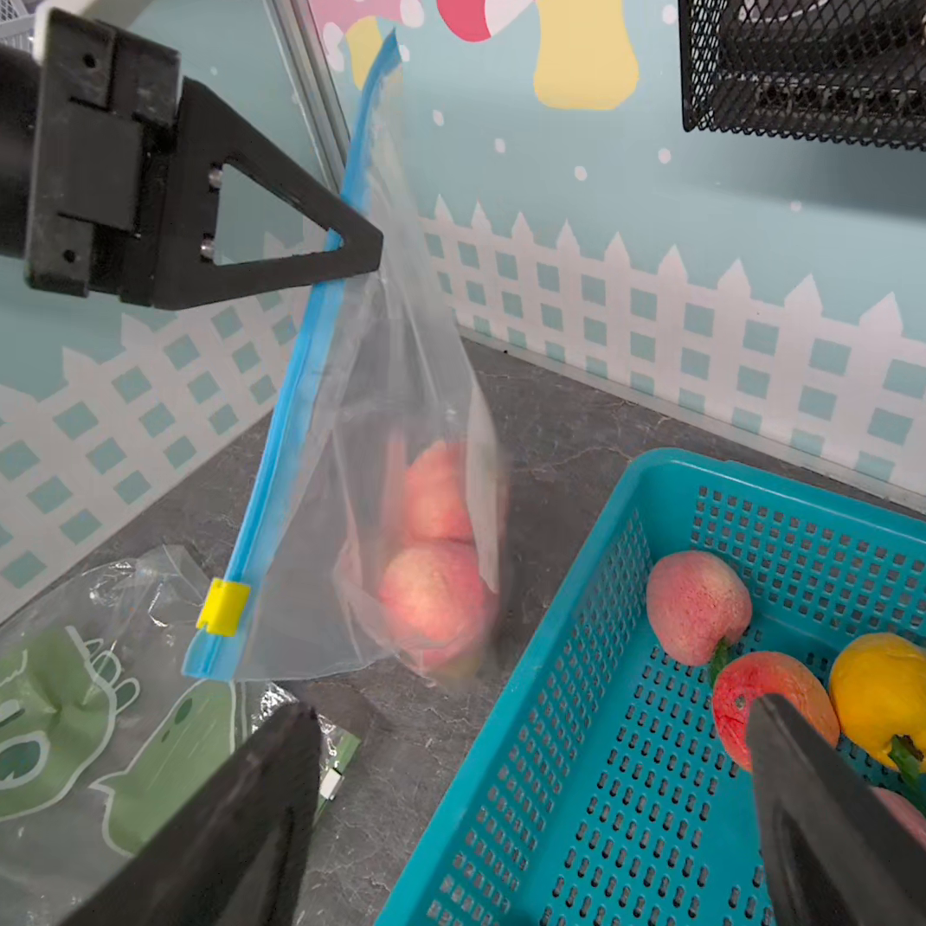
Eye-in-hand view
Operator: In the photo, is the teal basket seen at (590, 849) further right or further left than the yellow fruit seen at (897, 686)?
Robot: left
Operator: To place the teal basket seen at (590, 849) at the yellow fruit seen at (897, 686), would a person move it down or up in the picture?
Robot: up
